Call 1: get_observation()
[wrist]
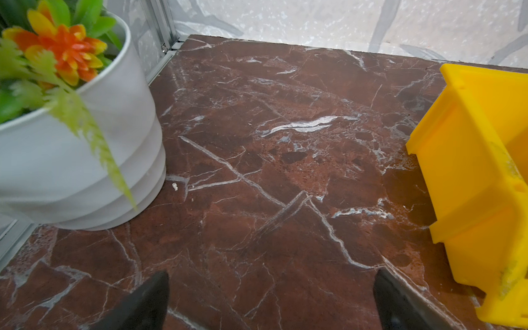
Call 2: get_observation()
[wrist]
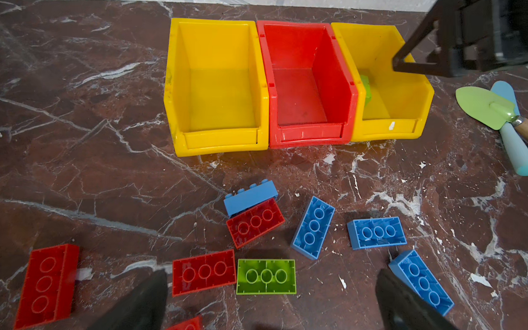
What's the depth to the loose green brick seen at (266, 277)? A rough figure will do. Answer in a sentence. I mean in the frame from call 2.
The depth is 234 millimeters.
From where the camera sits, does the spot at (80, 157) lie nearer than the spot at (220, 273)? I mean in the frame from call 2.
no
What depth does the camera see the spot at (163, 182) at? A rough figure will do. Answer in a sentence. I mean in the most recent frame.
I'd estimate 284 millimeters.
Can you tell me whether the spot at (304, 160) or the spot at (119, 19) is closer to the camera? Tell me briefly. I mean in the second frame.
Looks like the spot at (304, 160).
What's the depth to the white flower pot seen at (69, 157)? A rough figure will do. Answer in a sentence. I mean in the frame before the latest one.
Its depth is about 108 millimeters.
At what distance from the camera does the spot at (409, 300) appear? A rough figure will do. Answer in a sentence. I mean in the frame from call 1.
The spot at (409, 300) sits about 71 millimeters away.
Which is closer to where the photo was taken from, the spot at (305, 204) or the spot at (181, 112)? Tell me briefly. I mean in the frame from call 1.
the spot at (305, 204)
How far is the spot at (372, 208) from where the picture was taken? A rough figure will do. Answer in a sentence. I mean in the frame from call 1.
I'd estimate 191 millimeters.
